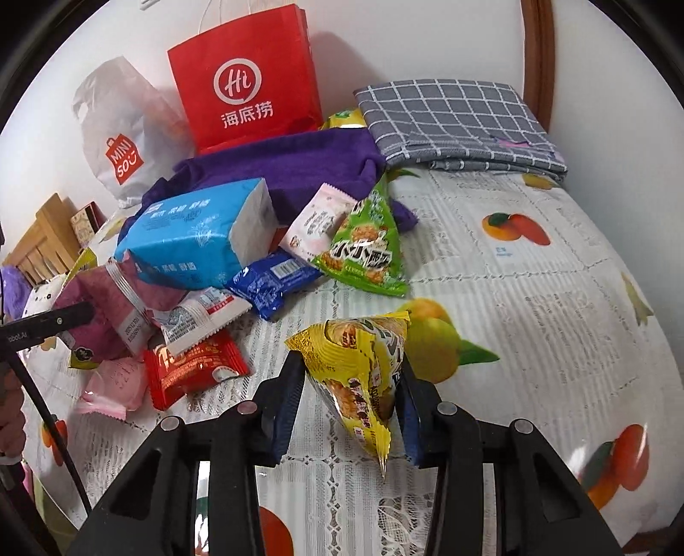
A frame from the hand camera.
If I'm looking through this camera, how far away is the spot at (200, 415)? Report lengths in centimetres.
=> 13.5
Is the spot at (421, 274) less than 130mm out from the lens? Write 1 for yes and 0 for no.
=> 0
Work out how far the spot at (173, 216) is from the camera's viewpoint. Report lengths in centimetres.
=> 18.9
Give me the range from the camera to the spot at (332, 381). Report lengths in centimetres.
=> 8.2
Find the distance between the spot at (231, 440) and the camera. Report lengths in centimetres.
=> 5.6
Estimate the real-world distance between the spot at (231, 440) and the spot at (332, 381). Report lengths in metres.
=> 0.038
